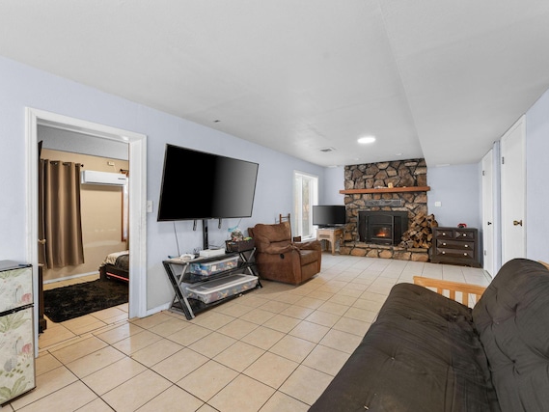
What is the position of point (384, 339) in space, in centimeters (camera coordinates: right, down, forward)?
(58, 70, 133)

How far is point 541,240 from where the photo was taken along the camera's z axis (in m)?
2.02

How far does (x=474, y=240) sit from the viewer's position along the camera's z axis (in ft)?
15.7

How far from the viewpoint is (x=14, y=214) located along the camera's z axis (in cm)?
211

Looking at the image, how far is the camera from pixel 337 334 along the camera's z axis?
242 cm

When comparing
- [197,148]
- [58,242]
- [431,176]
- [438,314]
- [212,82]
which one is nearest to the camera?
[438,314]

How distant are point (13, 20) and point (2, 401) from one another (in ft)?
7.55

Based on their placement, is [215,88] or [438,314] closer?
[438,314]

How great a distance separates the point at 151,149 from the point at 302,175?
3.69 meters

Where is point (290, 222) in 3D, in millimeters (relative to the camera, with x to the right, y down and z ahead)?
(359, 343, 5426)

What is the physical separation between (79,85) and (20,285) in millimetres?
1722

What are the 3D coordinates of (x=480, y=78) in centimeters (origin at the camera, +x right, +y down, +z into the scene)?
(148, -91, 180)

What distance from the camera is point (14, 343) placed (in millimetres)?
1740

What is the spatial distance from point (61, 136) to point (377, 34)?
4.71 meters

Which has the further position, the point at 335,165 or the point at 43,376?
the point at 335,165

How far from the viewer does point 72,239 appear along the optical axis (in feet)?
14.8

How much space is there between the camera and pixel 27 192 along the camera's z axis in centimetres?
216

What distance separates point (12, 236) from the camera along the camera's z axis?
2.09m

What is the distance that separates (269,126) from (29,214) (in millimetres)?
2583

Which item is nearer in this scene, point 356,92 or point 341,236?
point 356,92

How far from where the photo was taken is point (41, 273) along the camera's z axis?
2513 mm

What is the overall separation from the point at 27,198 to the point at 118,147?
3.05 m

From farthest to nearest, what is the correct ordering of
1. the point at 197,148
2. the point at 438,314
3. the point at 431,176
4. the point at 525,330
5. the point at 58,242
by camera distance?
the point at 431,176 > the point at 58,242 > the point at 197,148 > the point at 438,314 > the point at 525,330
